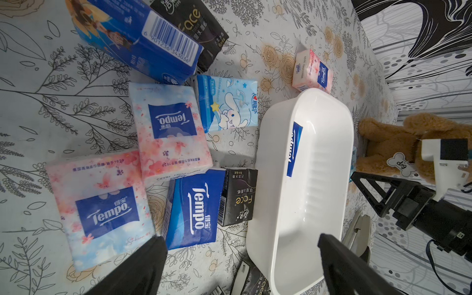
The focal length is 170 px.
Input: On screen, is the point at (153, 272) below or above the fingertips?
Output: Below.
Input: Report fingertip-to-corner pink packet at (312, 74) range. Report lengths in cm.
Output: 24.6 cm.
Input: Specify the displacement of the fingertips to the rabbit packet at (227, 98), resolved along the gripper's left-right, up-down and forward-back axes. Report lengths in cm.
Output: Left 1.2 cm, up 5.3 cm, forward 11.1 cm.
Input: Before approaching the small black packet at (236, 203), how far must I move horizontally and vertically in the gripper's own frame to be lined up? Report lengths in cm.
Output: Left 0.2 cm, down 5.3 cm.
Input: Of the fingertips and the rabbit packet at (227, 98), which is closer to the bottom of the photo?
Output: The fingertips.
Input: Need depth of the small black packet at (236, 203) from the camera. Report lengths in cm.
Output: 19.3 cm.
